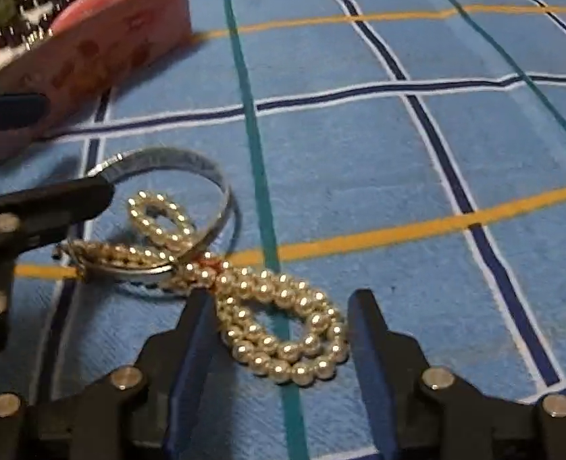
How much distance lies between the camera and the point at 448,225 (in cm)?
14.8

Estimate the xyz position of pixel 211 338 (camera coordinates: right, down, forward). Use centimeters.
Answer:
(-1.9, 3.0, 10.8)

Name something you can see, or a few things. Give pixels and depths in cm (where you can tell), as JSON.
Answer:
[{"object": "open pink tin", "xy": [113, 33], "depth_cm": 18.6}, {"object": "pearl necklace", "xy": [282, 330]}, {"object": "blue checked cloth", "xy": [492, 141], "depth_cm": 16.9}, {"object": "silver bangle", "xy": [215, 175]}]

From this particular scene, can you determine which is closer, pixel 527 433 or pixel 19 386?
pixel 527 433

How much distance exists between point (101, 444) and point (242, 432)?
0.173 ft

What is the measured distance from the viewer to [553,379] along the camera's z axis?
103 millimetres

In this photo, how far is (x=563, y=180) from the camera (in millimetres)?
152

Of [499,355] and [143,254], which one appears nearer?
[499,355]

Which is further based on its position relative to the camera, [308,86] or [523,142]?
[308,86]

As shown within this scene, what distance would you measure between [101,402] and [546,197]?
172mm

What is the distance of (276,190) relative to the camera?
0.162m

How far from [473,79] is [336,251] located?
13.0 cm

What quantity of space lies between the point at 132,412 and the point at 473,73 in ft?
0.720

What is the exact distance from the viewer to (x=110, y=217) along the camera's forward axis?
0.515 feet

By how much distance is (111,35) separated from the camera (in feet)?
0.609

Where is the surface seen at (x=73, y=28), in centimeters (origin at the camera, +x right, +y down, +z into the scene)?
(-10.2, -9.6, 16.5)

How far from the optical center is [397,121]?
7.06 inches

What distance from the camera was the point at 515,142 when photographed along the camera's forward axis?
167mm
